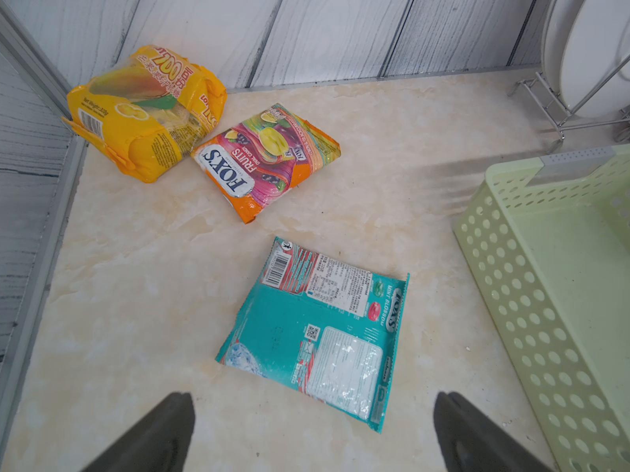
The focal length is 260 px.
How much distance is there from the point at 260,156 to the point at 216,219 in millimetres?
93

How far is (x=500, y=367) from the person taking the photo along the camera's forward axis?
0.841ft

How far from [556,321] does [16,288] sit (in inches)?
21.61

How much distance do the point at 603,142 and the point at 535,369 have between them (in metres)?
0.367

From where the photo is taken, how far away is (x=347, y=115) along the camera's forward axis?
410mm

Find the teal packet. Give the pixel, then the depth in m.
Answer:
(312,330), 0.248 m

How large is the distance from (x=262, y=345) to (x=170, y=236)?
0.167 meters

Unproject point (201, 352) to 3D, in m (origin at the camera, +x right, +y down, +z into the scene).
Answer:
(-0.112, 0.108, 0.251)

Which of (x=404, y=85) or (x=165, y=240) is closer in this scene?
(x=165, y=240)

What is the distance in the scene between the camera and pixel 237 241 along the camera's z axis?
0.307 m

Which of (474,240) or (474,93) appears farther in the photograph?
(474,93)

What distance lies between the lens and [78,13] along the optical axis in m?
0.343

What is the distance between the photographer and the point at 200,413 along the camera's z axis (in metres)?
0.227

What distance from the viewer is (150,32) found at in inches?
14.60

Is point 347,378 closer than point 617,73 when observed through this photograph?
Yes

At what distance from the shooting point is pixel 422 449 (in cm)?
22.5

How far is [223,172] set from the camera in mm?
325

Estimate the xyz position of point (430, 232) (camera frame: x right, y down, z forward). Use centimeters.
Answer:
(13.8, -0.3, 32.3)
